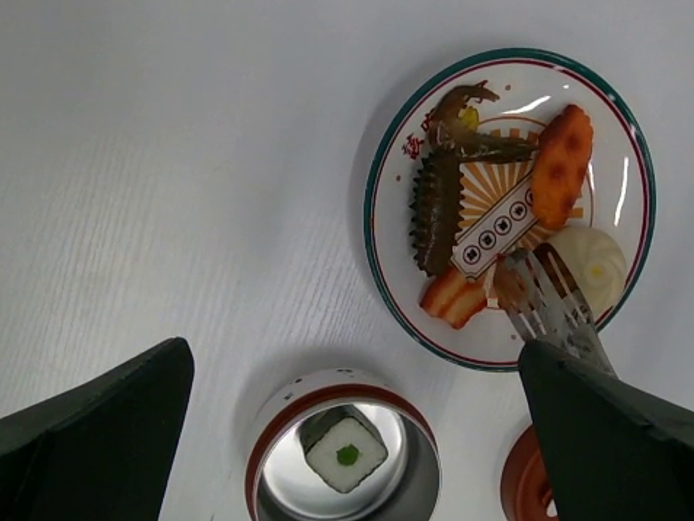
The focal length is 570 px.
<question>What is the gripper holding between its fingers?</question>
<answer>Nothing that can be seen.</answer>
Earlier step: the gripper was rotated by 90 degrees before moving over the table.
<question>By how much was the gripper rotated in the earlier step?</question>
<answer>The gripper was rotated by 90 degrees.</answer>
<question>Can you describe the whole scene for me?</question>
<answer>A round plate with a green and red rim sits on a white table, holding several pieces of food or toy food and a fork. Below it is an open round container with a white, square sushi-like piece inside, and part of a reddish-brown round object shows nearby. Two dark gripper fingers reach in from the lower left and lower right.</answer>
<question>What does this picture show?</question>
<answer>It shows a view from above of a white table with a plate of food-like items, a fork and an open round container, with two dark gripper fingers at the edges.</answer>
